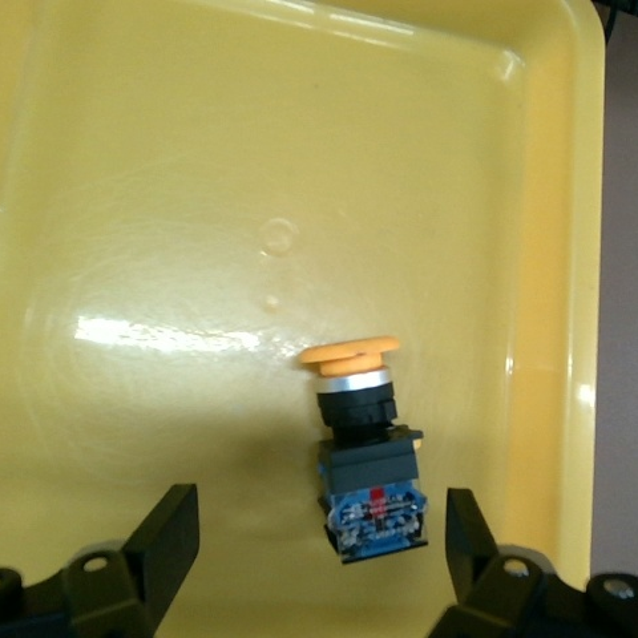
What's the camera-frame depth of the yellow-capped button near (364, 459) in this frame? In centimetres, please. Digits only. 18.5
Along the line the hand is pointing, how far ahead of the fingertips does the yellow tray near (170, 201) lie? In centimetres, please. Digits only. 5.9
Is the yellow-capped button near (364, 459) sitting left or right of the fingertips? right
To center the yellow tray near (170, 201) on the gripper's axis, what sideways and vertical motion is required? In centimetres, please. left: 6.6 and up: 10.3
